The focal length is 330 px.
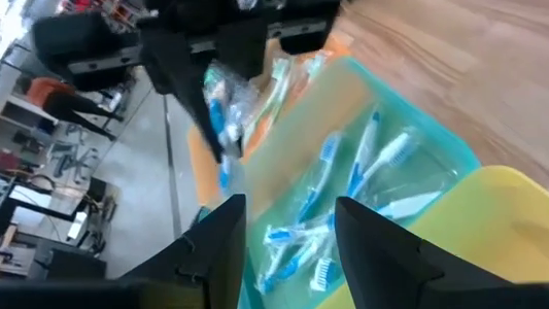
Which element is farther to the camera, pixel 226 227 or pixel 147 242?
pixel 147 242

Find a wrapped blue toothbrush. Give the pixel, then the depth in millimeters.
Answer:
[222,106], 198 millimeters

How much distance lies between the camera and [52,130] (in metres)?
4.64

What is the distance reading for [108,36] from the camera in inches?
7.81

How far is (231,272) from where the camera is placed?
70 mm

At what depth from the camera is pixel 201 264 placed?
6.2cm

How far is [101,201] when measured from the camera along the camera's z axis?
146.27 inches

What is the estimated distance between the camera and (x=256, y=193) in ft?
1.35

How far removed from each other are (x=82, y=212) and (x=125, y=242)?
1085 mm

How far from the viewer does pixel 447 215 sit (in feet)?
0.68

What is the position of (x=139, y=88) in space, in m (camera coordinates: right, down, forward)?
(-1.971, -0.969, 4.821)

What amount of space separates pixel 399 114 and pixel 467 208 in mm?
128

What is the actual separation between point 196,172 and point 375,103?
255 mm

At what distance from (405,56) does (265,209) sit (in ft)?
0.79

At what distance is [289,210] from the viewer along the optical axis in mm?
388

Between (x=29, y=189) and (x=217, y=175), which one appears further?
(x=29, y=189)

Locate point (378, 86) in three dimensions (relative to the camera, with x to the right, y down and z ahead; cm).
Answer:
(9.0, -5.9, 29.1)

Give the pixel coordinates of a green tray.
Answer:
(427, 138)

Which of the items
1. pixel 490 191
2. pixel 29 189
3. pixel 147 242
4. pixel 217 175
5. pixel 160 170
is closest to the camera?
pixel 490 191

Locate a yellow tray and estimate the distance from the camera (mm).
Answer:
(513, 226), 222 mm
